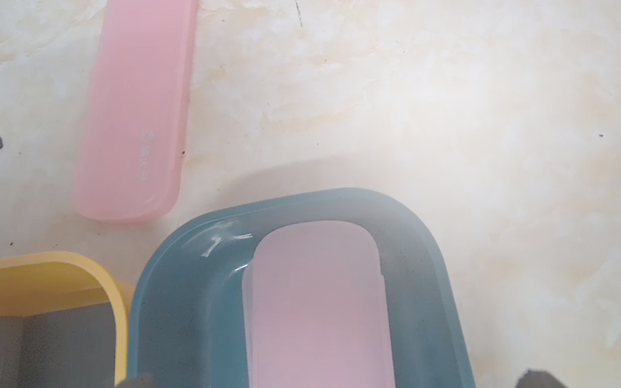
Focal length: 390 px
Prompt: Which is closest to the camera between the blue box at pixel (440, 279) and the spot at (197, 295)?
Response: the blue box at pixel (440, 279)

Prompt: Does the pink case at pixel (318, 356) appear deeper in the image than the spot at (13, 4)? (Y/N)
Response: N

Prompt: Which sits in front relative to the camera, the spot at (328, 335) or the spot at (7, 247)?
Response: the spot at (328, 335)

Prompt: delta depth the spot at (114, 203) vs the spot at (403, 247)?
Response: 62 millimetres

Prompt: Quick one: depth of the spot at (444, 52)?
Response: 313 millimetres

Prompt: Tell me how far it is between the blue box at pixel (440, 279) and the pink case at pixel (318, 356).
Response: 78 millimetres

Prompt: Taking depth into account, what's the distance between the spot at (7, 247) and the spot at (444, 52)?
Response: 371 millimetres

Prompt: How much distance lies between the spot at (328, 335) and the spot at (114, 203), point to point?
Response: 181 millimetres

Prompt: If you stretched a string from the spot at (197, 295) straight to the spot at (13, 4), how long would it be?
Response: 343 millimetres

